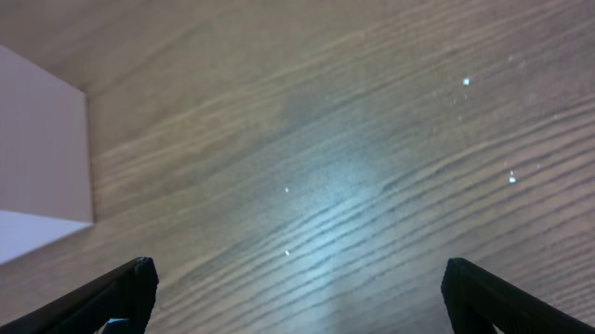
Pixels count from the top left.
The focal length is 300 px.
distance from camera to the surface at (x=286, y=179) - 0.287 m
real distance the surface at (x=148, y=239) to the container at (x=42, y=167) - 0.125 m
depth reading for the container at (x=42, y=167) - 0.293 m
